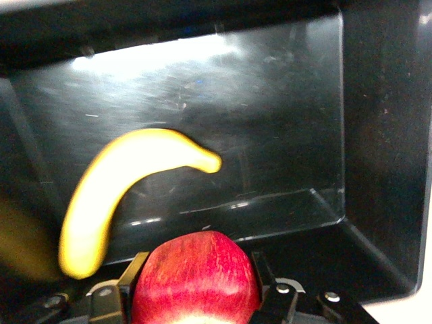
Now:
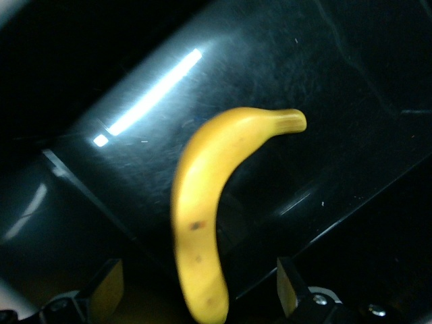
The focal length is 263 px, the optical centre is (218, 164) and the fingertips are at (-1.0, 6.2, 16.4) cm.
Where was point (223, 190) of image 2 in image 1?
[133, 186]
